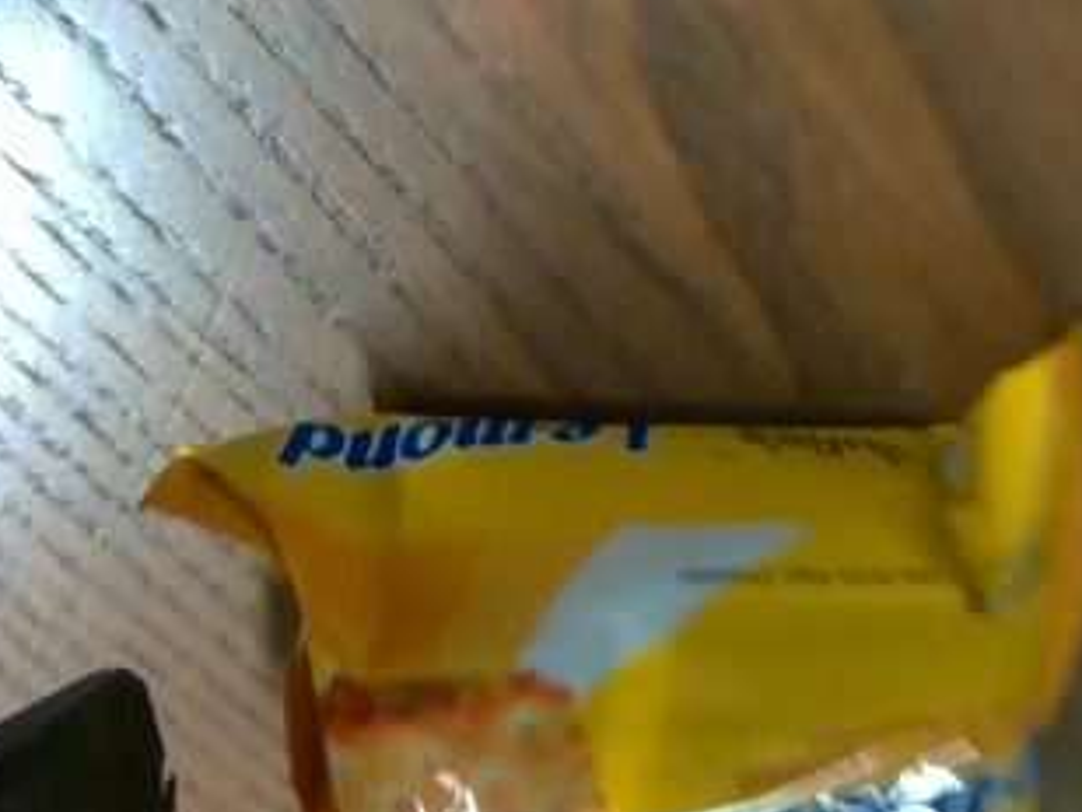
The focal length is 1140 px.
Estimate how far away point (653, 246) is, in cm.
9.7
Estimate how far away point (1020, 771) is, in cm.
8.7
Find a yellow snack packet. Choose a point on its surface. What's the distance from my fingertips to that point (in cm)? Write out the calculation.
Where the fingertips would meet: pixel (691, 758), depth ≈ 9.5 cm
Yellow snack packet: pixel (684, 659), depth ≈ 8.1 cm
Ahead = object depth − fingertip depth = 8.1 − 9.5 = -1.4 cm
Right of the fingertips ≈ 0.0 cm
Down from the fingertips ≈ -1.2 cm
Distance = √(ahead² + right² + down²) = √((-1.4)² + 0.0² + (-1.2)²) = 1.8 cm
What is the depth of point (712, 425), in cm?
10.3
